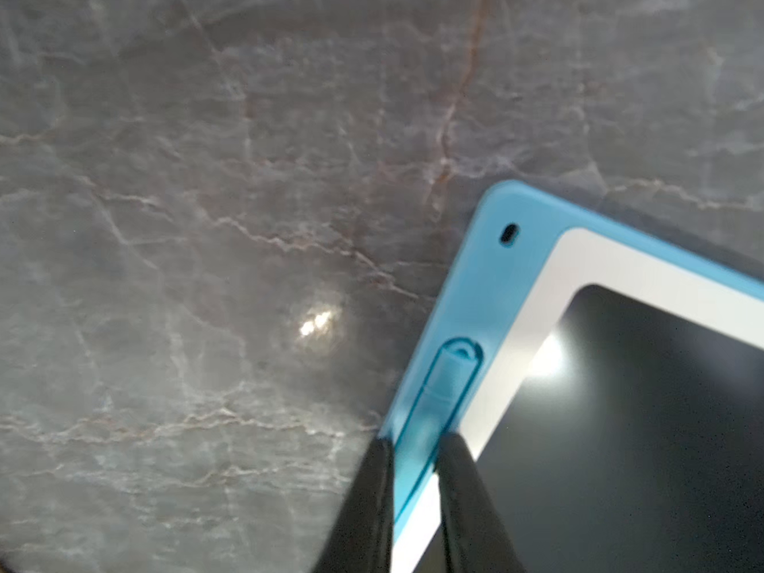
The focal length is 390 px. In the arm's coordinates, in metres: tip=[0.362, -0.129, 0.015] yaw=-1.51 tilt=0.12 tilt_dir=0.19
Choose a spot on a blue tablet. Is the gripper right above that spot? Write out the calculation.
Blue tablet: at (704, 434)
Going straight down, the gripper lands at: (405, 457)
Offset right in the picture: about 0.068 m
Offset up in the picture: about 0.011 m
Picture right, in the arm's axes = (cos(yaw), sin(yaw)) = (cos(-1.51), sin(-1.51)) = (0.061, -0.998)
Picture up, in the arm's axes = (-sin(yaw), cos(yaw)) = (0.998, 0.061)
Move = offset right * picture right + offset up * picture up = 0.068 * (0.061, -0.998) + 0.011 * (0.998, 0.061) = (0.015, -0.067) m
Goal = tip + move = (0.362, -0.129) + (0.015, -0.067) = (0.377, -0.196) m
Length of the move = sqrt(0.015^2 + (-0.067)^2) = 0.069 m
Lined up (within 0.02 m)? 0.069 >= 0.02, so no
